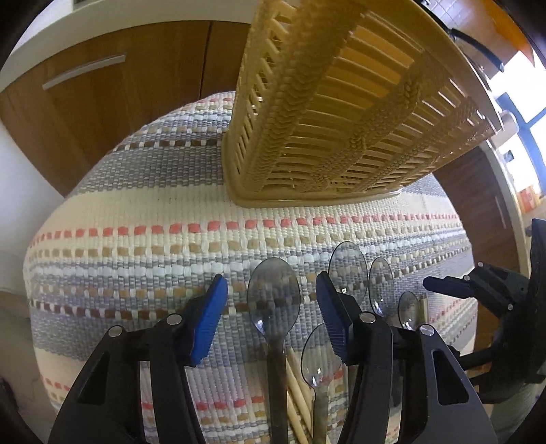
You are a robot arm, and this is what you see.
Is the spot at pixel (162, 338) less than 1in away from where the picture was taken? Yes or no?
No
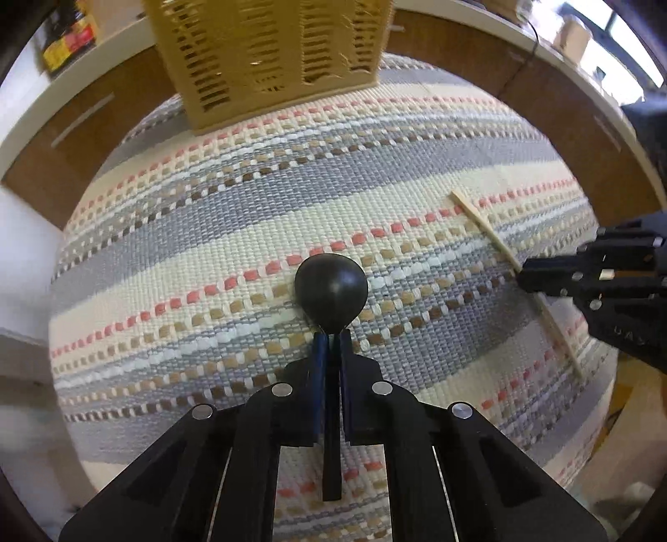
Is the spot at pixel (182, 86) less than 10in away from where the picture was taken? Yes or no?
Yes
